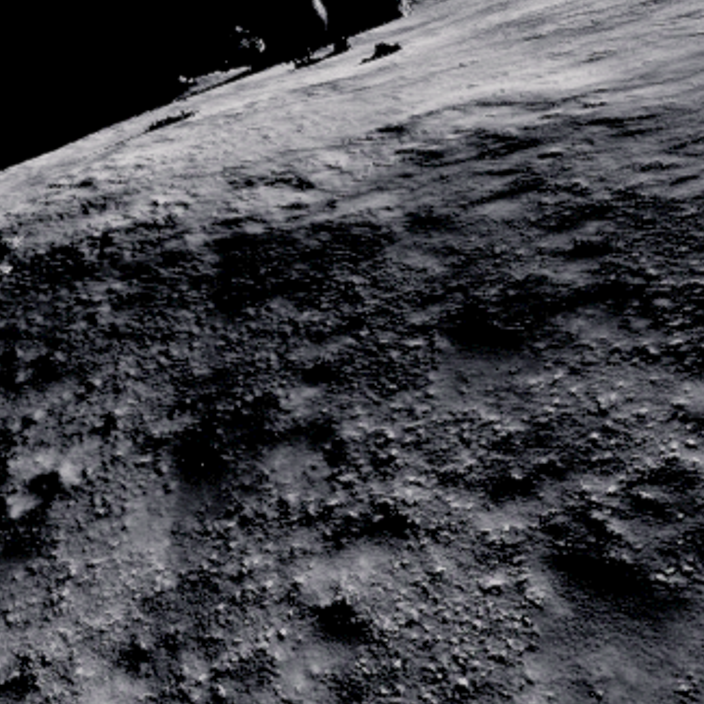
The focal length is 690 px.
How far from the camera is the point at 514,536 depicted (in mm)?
6268

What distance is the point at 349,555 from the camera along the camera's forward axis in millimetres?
7070

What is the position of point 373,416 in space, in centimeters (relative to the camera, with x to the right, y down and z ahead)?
(31, 78, 872)

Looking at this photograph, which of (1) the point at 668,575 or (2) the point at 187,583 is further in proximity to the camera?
(2) the point at 187,583

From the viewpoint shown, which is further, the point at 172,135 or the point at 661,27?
the point at 172,135

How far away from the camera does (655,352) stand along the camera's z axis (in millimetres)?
7156

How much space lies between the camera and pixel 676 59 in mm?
14186

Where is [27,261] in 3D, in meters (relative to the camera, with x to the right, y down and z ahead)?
(-8.43, -2.49, 19.42)

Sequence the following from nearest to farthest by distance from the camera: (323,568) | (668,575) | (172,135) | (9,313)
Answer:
(668,575)
(323,568)
(9,313)
(172,135)

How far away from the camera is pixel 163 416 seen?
10944 mm

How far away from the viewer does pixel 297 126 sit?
2240cm

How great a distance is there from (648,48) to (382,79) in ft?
41.6

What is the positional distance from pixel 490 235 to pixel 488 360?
325 cm

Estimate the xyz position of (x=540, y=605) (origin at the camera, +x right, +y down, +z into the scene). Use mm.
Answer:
(1547, 2031, 5602)

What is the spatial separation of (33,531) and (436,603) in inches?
242

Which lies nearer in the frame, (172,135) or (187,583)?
(187,583)

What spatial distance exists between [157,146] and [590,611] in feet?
86.7

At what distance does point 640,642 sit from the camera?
4954 mm

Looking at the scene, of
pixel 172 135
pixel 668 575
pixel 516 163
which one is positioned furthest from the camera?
pixel 172 135

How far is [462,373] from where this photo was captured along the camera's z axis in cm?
858

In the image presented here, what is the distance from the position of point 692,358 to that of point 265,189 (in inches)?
513

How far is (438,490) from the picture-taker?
7197 mm

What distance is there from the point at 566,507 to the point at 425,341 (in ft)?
12.4
